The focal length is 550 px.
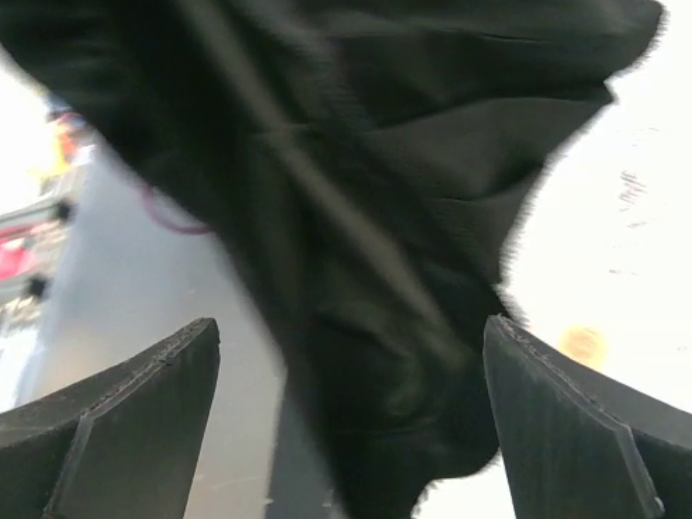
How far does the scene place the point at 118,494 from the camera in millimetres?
89

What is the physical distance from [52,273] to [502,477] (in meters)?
0.608

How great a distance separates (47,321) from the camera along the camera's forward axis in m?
0.672

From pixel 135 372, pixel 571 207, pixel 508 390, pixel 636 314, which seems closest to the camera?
pixel 135 372

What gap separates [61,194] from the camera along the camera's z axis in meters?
0.769

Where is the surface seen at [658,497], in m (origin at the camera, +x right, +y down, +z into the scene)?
(0.037, 0.028, 0.064)

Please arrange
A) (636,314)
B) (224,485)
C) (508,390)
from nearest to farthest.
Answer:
(508,390) → (636,314) → (224,485)

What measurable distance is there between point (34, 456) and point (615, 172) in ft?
1.348

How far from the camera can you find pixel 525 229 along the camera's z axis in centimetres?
41.1

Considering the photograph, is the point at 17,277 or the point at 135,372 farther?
the point at 17,277

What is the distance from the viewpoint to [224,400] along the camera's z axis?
48.8cm

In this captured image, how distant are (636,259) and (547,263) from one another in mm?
57

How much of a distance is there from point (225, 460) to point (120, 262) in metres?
0.297

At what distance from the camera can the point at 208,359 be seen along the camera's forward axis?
0.464ft

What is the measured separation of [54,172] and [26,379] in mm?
311

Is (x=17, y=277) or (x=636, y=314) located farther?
(x=17, y=277)

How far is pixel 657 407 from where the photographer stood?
87 mm

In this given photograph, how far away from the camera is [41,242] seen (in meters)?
0.742

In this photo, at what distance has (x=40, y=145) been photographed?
0.845m

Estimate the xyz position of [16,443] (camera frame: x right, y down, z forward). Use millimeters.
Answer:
(-40, 22, 67)

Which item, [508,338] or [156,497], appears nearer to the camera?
[156,497]

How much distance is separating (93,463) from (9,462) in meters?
0.020

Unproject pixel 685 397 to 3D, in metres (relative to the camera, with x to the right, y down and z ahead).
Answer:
(0.200, 0.081, 0.318)
